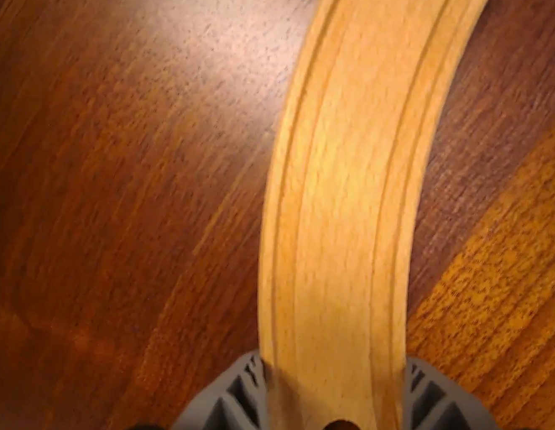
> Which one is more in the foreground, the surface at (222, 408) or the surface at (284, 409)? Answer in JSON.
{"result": "surface at (222, 408)"}
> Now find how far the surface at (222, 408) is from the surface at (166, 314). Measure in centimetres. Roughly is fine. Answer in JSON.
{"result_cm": 4}
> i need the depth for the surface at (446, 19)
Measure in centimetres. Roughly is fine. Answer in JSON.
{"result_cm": 10}
